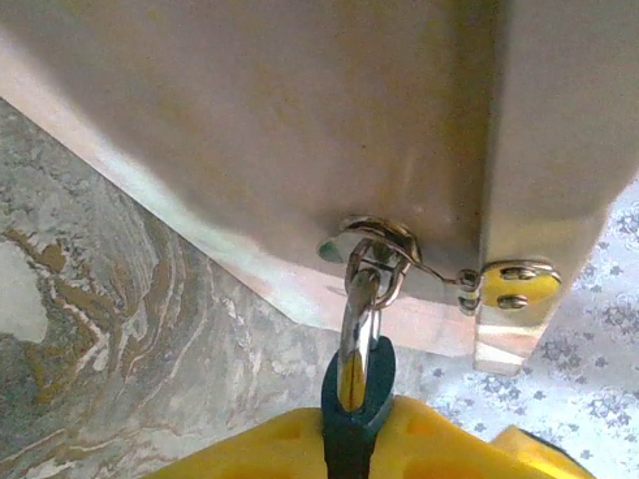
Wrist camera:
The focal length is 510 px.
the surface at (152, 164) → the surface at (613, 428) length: 697 mm
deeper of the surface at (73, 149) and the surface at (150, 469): The surface at (150, 469)
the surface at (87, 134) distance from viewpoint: 83 mm
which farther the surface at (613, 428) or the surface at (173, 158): The surface at (613, 428)
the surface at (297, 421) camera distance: 82 mm
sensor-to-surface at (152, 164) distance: 88 mm
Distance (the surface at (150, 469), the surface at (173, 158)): 85 mm
